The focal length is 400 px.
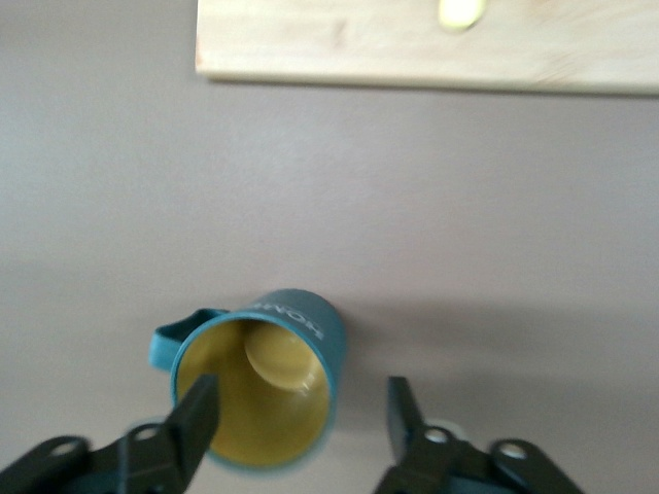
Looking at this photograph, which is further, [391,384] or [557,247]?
[557,247]

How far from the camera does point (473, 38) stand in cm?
25.2

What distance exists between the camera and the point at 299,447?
7.95 inches

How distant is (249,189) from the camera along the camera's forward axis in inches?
11.38

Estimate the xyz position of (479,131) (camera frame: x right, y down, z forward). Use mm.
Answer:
(100, -79, 268)

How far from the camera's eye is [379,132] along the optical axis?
0.276 metres

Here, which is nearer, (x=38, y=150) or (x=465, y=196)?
(x=465, y=196)

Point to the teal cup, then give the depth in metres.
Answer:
(300, 324), 0.202 metres

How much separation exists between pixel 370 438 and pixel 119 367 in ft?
0.656

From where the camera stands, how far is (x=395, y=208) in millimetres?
278

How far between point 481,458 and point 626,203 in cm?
23.3

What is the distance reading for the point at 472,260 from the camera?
10.78 inches

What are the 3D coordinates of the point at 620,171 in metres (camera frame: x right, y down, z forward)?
(0.190, -0.051, 0.259)

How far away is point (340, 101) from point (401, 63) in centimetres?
4.7

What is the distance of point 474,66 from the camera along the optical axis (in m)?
0.254

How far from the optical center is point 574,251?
266 millimetres

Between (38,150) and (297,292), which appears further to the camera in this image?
(38,150)

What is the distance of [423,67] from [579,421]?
0.262m
